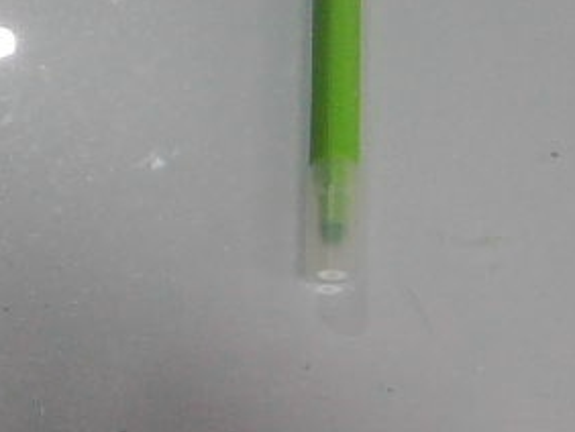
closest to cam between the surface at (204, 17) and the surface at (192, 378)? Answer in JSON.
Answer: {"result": "surface at (192, 378)"}
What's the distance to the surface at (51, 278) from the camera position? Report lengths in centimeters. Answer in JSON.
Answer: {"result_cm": 30.5}
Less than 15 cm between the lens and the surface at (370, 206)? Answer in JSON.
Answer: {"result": false}
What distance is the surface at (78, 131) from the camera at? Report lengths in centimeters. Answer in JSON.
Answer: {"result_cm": 32.4}
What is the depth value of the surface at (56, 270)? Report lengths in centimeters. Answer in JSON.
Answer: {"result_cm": 30.6}
